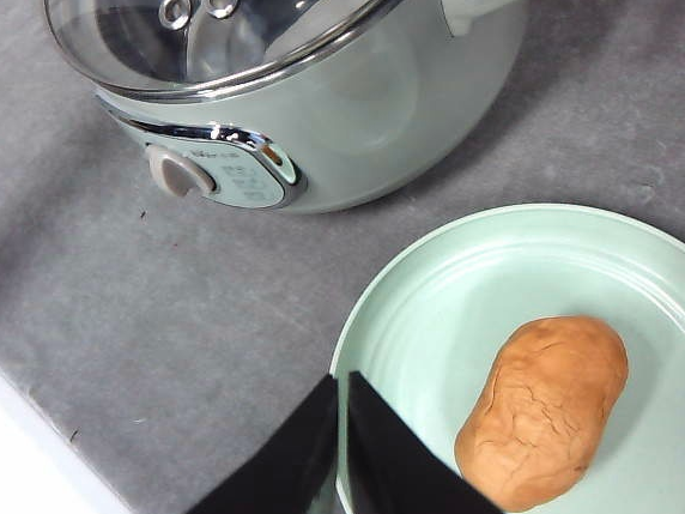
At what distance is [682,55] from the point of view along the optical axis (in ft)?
0.995

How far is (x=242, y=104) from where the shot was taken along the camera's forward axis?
231mm

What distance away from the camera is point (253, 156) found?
0.837 feet

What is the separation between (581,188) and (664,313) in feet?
0.259

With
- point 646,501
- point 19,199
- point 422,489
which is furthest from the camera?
point 19,199

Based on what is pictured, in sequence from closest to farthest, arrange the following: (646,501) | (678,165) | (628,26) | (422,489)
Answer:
(422,489) → (646,501) → (678,165) → (628,26)

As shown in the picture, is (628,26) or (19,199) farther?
(19,199)

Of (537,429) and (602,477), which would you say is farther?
(602,477)

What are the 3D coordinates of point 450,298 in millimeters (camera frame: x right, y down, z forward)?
(59, 23, 294)

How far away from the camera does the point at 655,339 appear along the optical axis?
25.6cm

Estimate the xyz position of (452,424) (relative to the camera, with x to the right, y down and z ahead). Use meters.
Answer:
(0.056, 0.085, 0.276)

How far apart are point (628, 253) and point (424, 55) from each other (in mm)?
136

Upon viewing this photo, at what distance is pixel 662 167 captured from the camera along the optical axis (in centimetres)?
28.7

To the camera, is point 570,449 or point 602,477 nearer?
point 570,449

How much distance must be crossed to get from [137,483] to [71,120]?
12.27 inches

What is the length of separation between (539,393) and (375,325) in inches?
3.96

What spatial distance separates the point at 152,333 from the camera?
36.3 cm

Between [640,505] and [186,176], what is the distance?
26.4 centimetres

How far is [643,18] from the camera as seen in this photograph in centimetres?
31.9

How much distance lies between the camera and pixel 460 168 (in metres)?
0.327

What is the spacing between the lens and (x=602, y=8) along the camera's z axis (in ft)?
1.084

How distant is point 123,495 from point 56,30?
266 mm

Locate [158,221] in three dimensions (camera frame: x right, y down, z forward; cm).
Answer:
(-13.4, -2.6, 39.6)
